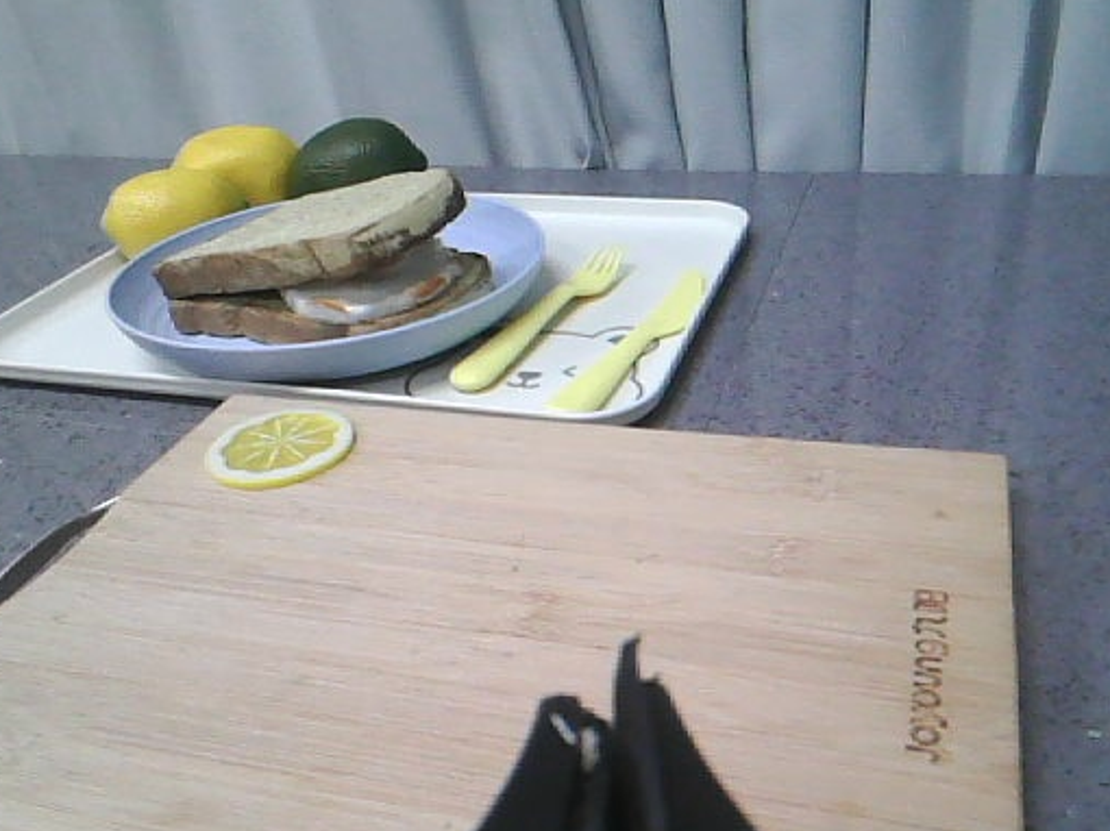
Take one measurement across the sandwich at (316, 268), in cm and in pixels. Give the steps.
True size ~ 13.8 cm
Opposite edges: (169, 302), (439, 240)
Apparent size = sqrt((439 - 169)**2 + (302 - 240)**2) = 277 px
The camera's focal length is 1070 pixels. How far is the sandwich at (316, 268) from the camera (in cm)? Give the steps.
Distance = focal length * true size / apparent size = 1070 * 13.8 / 277 = 53.3 cm
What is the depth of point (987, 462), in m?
0.392
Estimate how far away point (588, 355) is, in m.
0.520
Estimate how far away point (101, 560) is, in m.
0.385
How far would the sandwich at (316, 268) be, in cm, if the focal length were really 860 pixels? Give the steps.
Distance = focal length * true size / apparent size = 860 * 13.8 / 277 = 42.8 cm
